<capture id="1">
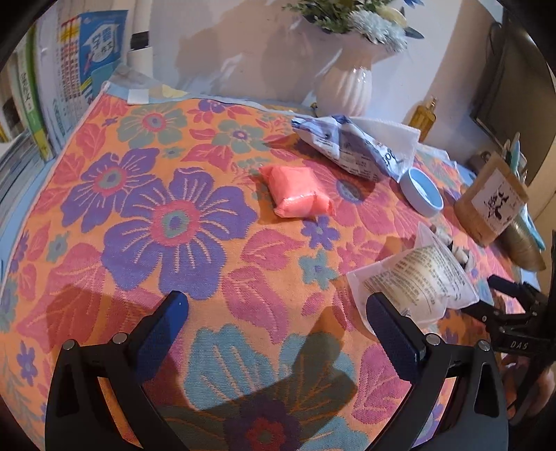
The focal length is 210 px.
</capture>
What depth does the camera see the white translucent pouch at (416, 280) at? 11 cm.
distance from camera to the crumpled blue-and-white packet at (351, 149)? 21 cm.
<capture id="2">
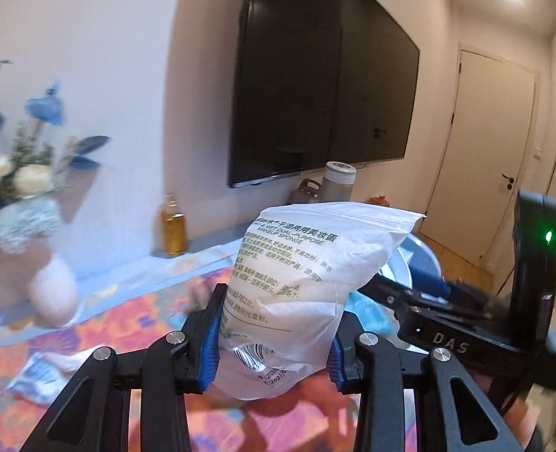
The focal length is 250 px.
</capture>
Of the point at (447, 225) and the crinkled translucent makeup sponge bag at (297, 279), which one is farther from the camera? The point at (447, 225).
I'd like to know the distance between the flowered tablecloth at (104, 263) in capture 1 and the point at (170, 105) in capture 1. 24 cm.
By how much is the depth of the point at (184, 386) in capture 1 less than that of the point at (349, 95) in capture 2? 51 cm.
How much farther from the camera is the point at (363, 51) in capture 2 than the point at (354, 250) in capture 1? 39 cm.
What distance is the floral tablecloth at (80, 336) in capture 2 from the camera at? 27 cm.
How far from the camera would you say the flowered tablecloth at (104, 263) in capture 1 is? 11 cm.
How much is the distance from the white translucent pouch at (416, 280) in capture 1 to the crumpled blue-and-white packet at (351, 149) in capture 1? 16 cm.
